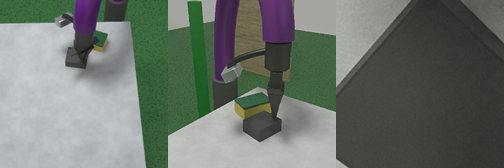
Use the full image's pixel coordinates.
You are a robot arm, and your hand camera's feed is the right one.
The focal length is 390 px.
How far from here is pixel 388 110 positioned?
0.120 metres

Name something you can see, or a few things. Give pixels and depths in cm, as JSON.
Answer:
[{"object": "box", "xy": [448, 118], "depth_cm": 12.0}]

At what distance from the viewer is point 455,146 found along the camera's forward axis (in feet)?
0.405

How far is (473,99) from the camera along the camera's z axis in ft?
0.384

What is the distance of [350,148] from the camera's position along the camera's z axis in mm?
126

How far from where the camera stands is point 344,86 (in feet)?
0.391
